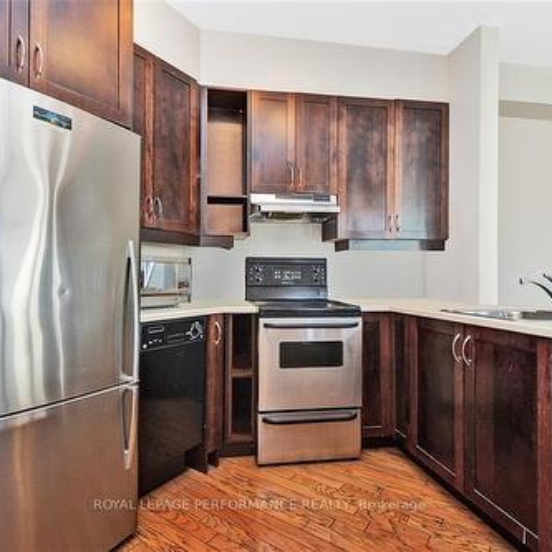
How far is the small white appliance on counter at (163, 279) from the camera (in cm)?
233.0
